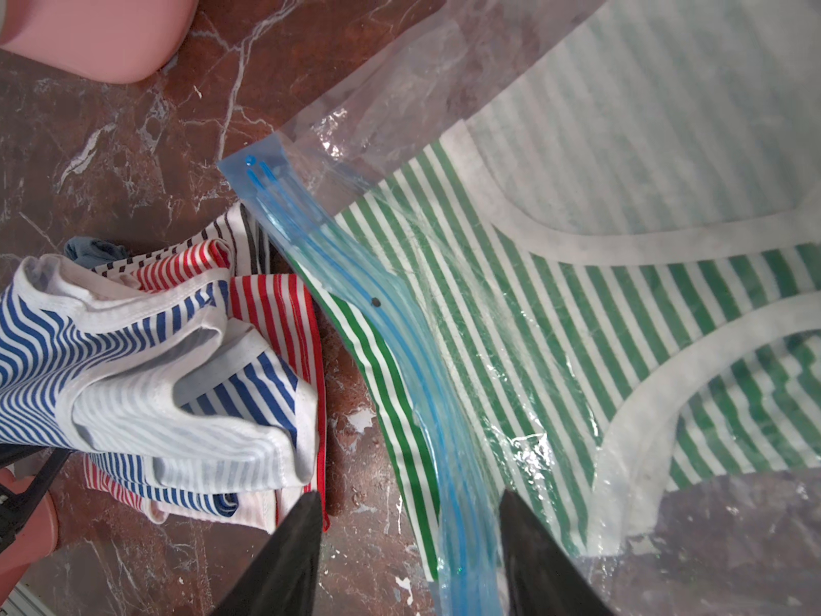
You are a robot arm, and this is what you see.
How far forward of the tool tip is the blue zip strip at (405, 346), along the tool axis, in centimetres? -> Roughly 9.4 centimetres
